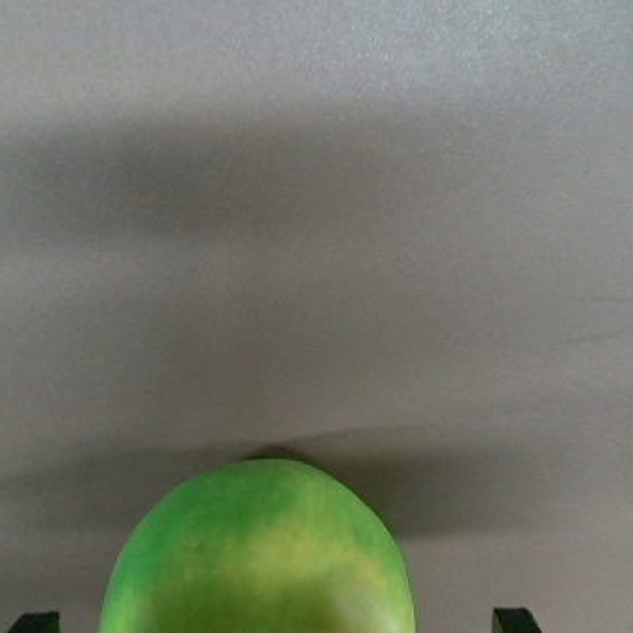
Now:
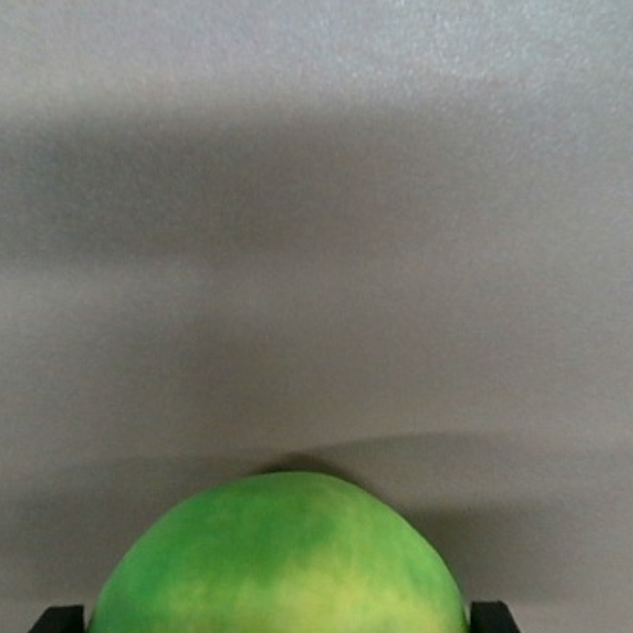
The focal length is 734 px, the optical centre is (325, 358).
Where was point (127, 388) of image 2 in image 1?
[126, 367]
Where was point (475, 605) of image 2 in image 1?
on the gripper
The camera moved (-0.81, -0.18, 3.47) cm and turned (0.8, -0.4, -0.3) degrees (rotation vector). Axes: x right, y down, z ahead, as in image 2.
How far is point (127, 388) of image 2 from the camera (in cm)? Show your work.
Match in image 1: (126, 367)
Lens distortion: small
With the camera's turn undone = (126, 367) rotated by (-0.8, 0.4, 0.3) degrees = (131, 376)
Parallax in y = 376 − 388 = -12 px
Pixels from centre = 376 − 358 = 18 px
Depth = (focal length × move down − pixels from centre × move ahead) / parallax = (734 × (-0.18) − 18 × 3.47) / (-12) = (-132.12 − 62.46) / (-12) = -194.58 / (-12) = 16.2 cm
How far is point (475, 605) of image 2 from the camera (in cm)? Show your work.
Match in image 1: it moves with the camera, so can't triangulate
Depth ≈ 14.5 cm
